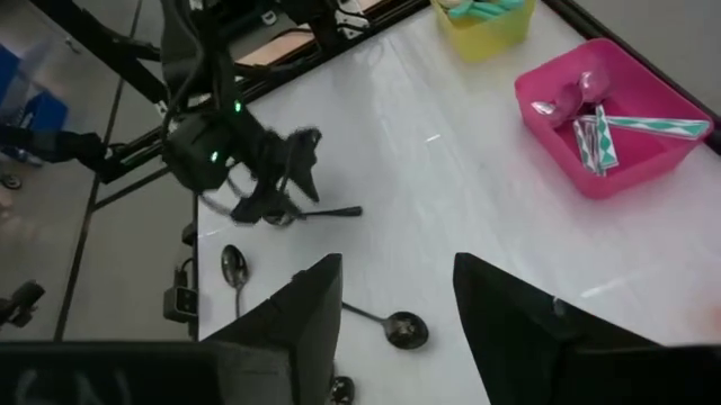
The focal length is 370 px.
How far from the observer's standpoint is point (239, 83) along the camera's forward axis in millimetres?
822

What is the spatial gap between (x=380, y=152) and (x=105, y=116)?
324.9 centimetres

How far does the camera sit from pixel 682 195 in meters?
0.401

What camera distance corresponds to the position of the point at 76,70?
12.030ft

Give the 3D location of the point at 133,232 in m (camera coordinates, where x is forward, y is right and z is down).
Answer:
(2.140, -1.356, 0.163)

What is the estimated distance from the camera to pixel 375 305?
1.559 ft

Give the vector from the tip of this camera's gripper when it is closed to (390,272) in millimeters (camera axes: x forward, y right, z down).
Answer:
(380, 28, 73)

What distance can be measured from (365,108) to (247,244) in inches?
12.45

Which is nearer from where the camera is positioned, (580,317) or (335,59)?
(580,317)

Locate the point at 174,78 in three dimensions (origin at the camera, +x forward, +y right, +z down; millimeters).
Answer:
(418, -218, -147)

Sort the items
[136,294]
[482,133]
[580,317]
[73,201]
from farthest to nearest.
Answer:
[73,201]
[136,294]
[482,133]
[580,317]

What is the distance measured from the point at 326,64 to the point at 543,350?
2.563 feet

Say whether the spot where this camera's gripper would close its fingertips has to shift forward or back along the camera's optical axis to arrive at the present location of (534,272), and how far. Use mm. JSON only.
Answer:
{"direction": "forward", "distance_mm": 313}

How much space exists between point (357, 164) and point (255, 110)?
318 millimetres

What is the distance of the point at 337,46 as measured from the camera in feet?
2.490

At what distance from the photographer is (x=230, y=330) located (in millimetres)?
62

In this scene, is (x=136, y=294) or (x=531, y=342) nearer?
(x=531, y=342)

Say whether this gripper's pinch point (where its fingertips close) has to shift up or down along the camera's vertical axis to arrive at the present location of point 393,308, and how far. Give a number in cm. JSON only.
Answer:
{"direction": "down", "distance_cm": 11.4}

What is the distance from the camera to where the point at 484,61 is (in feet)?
1.986

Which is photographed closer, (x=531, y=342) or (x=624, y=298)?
(x=531, y=342)

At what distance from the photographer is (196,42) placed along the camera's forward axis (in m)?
0.406

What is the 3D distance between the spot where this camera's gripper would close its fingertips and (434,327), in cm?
35.8

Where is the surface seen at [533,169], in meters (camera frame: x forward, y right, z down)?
(0.482, 0.228, -0.047)

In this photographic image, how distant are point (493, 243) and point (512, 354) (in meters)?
0.406

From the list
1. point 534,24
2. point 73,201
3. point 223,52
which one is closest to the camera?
point 223,52

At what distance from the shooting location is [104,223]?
2.300 metres

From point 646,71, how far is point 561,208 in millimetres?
183
